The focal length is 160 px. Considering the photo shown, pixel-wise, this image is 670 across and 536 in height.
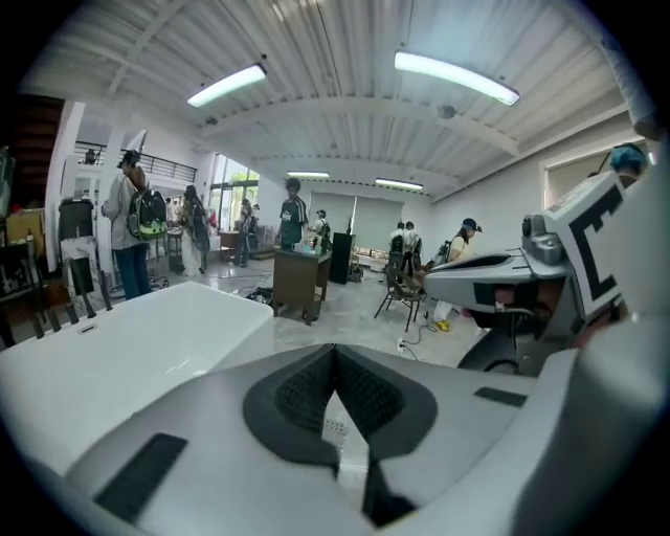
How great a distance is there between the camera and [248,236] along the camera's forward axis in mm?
3623

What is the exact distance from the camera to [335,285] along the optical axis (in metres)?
3.201

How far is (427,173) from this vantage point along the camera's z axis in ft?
10.315

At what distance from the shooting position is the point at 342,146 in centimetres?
289.2

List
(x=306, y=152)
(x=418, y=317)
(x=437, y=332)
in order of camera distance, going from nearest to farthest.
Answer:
(x=437, y=332) → (x=418, y=317) → (x=306, y=152)

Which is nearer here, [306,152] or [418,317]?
[418,317]

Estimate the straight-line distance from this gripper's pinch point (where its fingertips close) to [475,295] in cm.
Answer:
11.1

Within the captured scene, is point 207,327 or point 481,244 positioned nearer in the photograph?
point 207,327

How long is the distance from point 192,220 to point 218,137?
2.009 meters

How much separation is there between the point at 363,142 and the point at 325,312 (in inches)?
127.79

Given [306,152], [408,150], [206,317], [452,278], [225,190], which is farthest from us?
[225,190]

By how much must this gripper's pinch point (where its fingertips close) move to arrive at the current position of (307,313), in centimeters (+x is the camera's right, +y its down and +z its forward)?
(-29.2, 43.5, 153.1)

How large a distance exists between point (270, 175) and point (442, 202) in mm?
5030

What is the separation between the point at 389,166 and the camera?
10.911ft

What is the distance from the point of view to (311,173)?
3.820 m

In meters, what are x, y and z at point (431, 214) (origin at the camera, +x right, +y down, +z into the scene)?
(2.882, -1.586, 4.102)

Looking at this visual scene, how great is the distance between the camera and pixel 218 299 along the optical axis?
2.468ft

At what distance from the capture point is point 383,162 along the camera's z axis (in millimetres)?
3306

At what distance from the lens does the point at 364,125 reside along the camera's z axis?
2123 mm

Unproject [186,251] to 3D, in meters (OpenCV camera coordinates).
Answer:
(-2.572, -0.283, 2.182)

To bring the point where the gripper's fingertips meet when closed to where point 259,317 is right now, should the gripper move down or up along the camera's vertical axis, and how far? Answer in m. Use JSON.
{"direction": "down", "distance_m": 0.179}

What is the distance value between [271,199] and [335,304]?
151.02 inches

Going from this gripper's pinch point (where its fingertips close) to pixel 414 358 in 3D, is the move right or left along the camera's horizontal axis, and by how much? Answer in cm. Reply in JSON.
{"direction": "right", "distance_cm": 74.5}

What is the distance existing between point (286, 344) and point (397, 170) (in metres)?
4.189

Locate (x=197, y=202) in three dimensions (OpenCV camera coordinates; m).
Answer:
(-2.359, -1.132, 2.124)

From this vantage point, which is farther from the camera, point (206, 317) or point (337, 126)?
point (337, 126)

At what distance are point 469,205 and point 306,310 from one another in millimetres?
3952
